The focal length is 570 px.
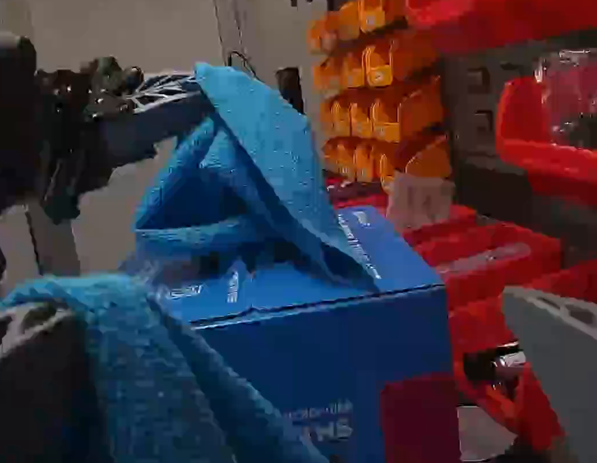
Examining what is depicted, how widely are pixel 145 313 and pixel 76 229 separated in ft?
8.824

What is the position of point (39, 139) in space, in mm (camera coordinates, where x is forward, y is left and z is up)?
(319, 151, 51)

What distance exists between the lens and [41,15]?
235.7 cm

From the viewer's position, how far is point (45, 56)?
2.400 meters

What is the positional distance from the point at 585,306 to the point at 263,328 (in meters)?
0.179

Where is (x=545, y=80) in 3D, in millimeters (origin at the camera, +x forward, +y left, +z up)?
(328, -153, 90)

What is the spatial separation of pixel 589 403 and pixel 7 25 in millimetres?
2776

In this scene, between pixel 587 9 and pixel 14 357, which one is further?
pixel 587 9

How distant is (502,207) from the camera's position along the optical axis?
25.27 inches

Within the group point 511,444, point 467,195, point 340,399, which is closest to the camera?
point 340,399

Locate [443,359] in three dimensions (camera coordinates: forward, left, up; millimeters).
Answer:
(268, -68, -61)

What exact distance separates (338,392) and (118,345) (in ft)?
0.601

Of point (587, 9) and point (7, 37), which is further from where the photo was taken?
point (587, 9)

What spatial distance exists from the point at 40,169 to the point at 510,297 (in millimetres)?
286

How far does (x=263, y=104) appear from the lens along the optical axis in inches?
13.15

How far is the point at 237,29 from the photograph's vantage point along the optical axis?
2.564m

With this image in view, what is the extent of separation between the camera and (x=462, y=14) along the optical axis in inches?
13.61

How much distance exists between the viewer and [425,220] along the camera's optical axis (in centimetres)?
68.5

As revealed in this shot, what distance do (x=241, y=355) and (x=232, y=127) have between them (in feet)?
0.428

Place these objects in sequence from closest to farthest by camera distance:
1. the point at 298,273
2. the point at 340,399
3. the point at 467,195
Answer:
the point at 340,399 → the point at 298,273 → the point at 467,195

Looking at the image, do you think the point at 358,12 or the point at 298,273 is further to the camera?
the point at 358,12

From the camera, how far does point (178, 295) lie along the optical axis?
0.970 feet

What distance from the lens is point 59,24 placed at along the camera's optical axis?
7.823 ft
